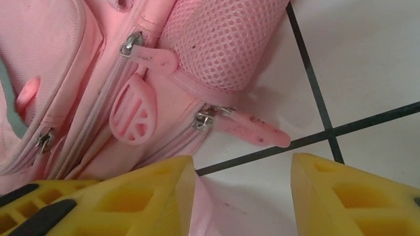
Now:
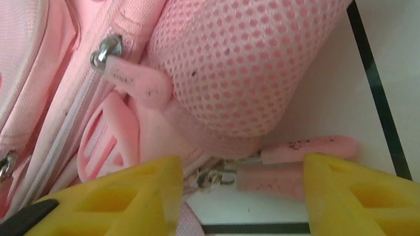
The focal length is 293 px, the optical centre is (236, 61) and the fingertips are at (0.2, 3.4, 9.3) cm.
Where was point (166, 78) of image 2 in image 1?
[174, 55]
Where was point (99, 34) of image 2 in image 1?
[126, 33]
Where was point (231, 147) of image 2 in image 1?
[217, 97]
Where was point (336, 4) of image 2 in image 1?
out of view
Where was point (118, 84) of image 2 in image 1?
[141, 63]
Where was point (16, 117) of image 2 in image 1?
[58, 100]
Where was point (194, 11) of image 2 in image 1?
[192, 12]
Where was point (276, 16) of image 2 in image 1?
[239, 5]
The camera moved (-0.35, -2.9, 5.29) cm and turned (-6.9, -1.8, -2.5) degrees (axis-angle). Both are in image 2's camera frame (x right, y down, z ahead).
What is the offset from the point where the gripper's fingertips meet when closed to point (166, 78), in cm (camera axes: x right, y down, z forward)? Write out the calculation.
In image 1: (174, 55)
Lens distortion: small
With the camera's turn undone = (174, 55) rotated by (6.9, 1.8, 2.5) degrees = (184, 17)
Parallax in y = 17 - 78 = -61 px
Pixels from centre = 17 - 61 = -44 px
Depth = (focal length · move down - pixels from centre · move ahead) / parallax = (293 · (-2.9) - (-44) · 5.29) / (-61) = (-849.7 - (-232.76)) / (-61) = -616.94 / (-61) = 10.1 cm
Right of the camera = (x - centre x) · depth / focal length = (166 - 236) · 10.1 / 293 = -2.4 cm
Down from the camera = (y - centre y) · depth / focal length = (78 - 61) · 10.1 / 293 = 0.6 cm
Offset = (right, down, depth) - fingertips = (-2.4, 0.6, 10.1) - (0.2, 3.4, 9.3) = (-2.6, -2.8, 0.8) cm
Would closing now pinch that exact spot? no
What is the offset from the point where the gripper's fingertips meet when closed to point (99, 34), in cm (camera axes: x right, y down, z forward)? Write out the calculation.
In image 1: (126, 33)
Lens distortion: small
With the camera's turn undone = (126, 33) rotated by (6.9, 1.8, 2.5) degrees = (136, -7)
Parallax in y = -7 - 34 = -41 px
Pixels from centre = -7 - 61 = -68 px
Depth = (focal length · move down - pixels from centre · move ahead) / parallax = (293 · (-2.9) - (-68) · 5.29) / (-41) = (-849.7 - (-359.72)) / (-41) = -489.98 / (-41) = 12.0 cm
Right of the camera = (x - centre x) · depth / focal length = (99 - 236) · 12.0 / 293 = -5.6 cm
Down from the camera = (y - centre y) · depth / focal length = (34 - 61) · 12.0 / 293 = -1.1 cm
Offset = (right, down, depth) - fingertips = (-5.6, -1.1, 12.0) - (0.2, 3.4, 9.3) = (-5.8, -4.5, 2.7) cm
Would closing now pinch that exact spot? no
